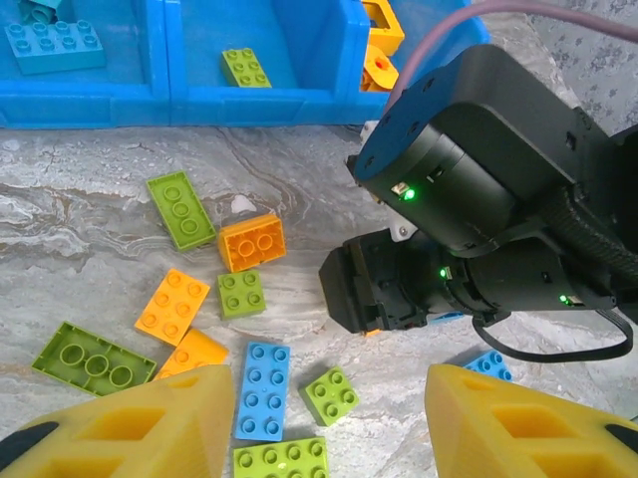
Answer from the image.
depth excess of the spot at (26, 19) over the long green lego at pixel (96, 358) (mm):
84
Distance (the green plate at pixel (179, 208), the long green lego at pixel (96, 358)) (mm):
125
the spot at (141, 245) distance from lens (mm):
300
measured distance the orange block at pixel (250, 242) to the spot at (253, 433) (mm):
135
depth at the spot at (492, 290) (mm):
192
